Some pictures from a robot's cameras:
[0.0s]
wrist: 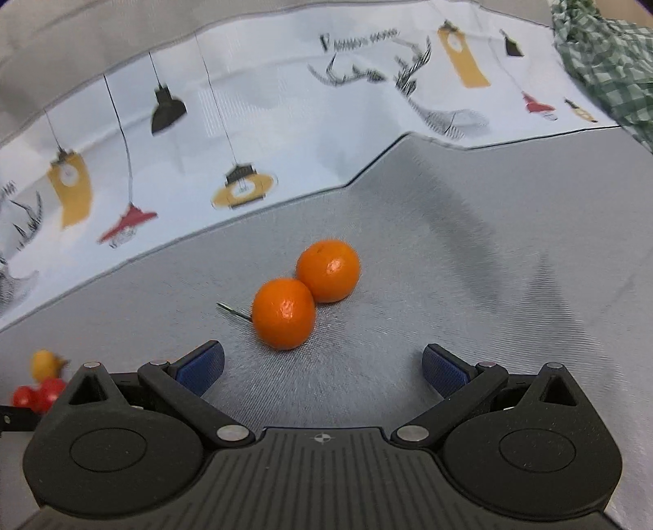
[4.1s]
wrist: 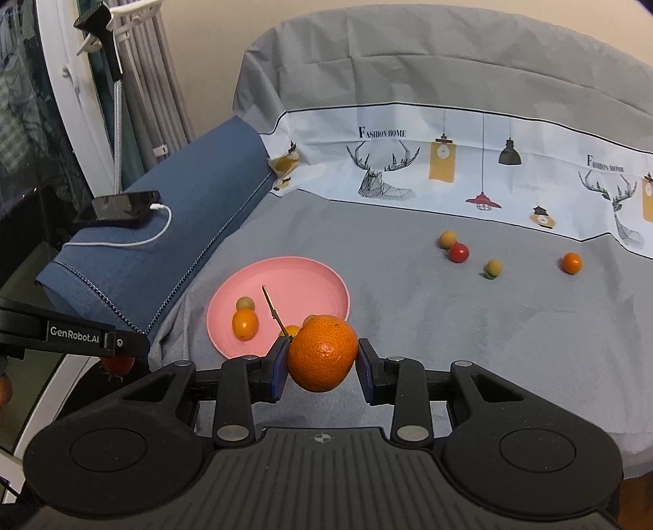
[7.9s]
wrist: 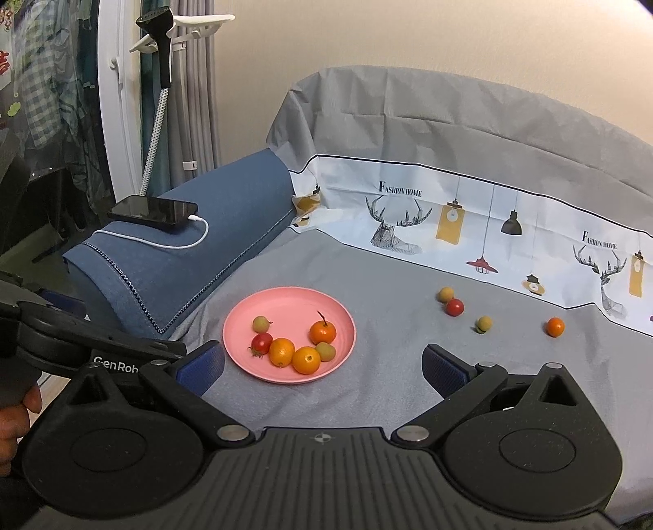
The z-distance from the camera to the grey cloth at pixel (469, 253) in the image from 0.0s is 7.0 inches.
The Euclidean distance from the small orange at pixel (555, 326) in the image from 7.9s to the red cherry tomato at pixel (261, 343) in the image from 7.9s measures 20.8 inches.
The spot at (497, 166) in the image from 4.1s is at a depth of 23.6 inches.
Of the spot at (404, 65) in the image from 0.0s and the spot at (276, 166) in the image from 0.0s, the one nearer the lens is the spot at (276, 166) in the image from 0.0s.
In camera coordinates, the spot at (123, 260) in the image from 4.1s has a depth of 13.7 inches.
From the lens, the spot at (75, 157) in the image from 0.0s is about 11.3 inches away.
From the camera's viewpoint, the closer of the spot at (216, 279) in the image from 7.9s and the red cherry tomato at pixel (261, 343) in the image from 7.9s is the red cherry tomato at pixel (261, 343) in the image from 7.9s.
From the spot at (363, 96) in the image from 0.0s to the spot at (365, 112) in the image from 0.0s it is 1.5 inches.
